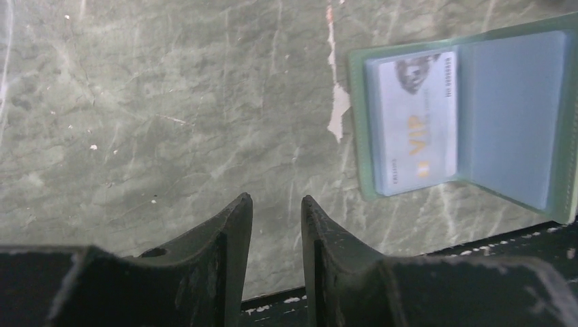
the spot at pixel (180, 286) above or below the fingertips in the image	Below.
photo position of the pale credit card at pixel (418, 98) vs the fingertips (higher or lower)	Higher.
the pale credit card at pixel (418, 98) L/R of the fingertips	Right.
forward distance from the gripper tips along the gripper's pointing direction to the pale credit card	7.6 cm.
